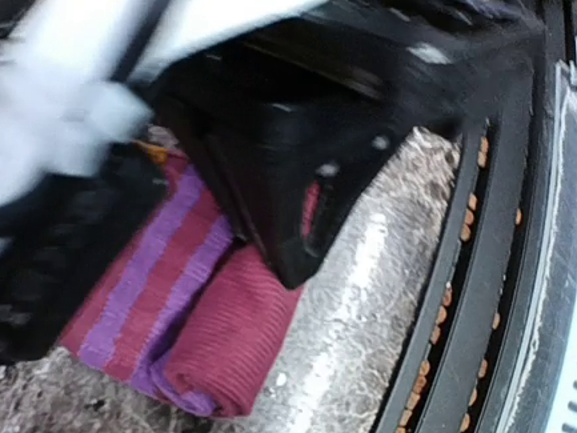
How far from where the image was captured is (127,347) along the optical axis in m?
0.14

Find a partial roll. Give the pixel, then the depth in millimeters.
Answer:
(215,327), 132 millimeters

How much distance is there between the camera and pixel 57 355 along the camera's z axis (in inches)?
5.71

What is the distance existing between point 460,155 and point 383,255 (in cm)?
7.3

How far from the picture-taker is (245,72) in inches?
3.45

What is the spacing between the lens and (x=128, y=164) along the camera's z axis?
73mm

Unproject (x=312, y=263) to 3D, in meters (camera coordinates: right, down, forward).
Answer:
(0.008, 0.015, 0.150)

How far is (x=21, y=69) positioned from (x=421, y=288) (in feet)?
0.56

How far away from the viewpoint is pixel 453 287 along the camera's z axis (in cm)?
19.8

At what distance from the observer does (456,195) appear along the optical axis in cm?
20.9

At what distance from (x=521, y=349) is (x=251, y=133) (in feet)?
0.57

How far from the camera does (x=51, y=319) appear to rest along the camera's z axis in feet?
0.23

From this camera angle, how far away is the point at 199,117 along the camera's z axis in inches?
4.00

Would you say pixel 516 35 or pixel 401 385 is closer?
pixel 516 35

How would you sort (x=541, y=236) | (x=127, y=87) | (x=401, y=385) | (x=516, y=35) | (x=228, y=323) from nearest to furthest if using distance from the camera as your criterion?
1. (x=127, y=87)
2. (x=516, y=35)
3. (x=228, y=323)
4. (x=401, y=385)
5. (x=541, y=236)

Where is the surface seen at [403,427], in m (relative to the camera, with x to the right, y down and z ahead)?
(0.049, 0.087, 0.173)

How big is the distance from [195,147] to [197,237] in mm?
46

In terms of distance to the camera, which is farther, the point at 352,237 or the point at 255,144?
the point at 352,237
